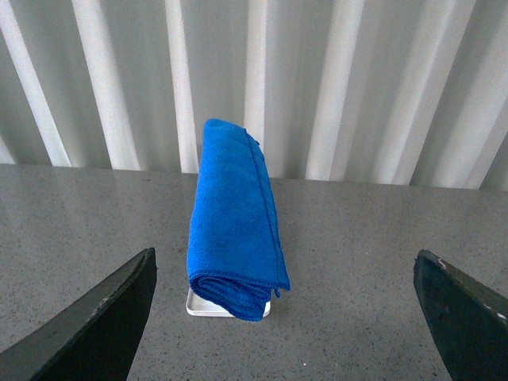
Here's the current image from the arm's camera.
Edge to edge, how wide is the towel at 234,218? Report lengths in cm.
9.7 cm
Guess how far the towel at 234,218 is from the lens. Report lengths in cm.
33.6 cm
